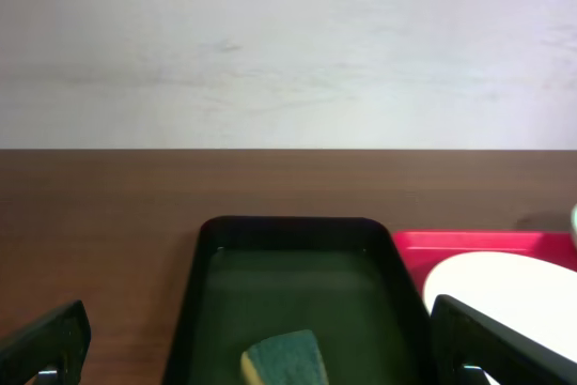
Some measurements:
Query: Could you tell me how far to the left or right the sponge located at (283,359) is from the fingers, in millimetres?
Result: 15 mm to the right
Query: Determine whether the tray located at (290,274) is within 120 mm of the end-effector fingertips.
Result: no
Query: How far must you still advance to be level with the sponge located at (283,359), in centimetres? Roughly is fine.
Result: 9 cm
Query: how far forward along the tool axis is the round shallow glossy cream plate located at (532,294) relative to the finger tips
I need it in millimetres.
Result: 176 mm
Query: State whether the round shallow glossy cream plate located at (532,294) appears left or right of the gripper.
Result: right
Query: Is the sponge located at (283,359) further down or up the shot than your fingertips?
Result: down
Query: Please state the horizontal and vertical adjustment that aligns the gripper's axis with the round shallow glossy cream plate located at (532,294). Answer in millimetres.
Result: 254 mm to the right, 154 mm down
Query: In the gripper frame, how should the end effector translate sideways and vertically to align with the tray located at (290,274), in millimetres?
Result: 28 mm to the right, 151 mm down
